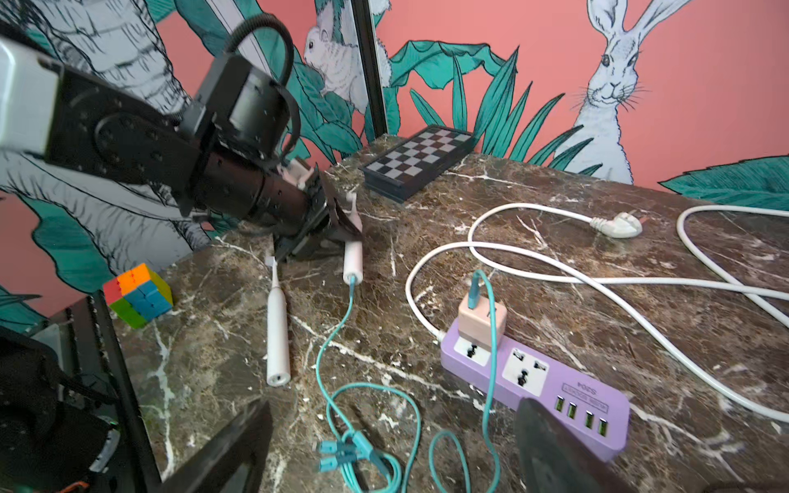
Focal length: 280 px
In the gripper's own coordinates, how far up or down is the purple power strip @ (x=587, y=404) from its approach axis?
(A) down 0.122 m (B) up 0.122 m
A
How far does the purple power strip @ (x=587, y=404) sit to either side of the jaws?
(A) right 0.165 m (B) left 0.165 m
A
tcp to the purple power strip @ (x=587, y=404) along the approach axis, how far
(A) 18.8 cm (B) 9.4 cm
B
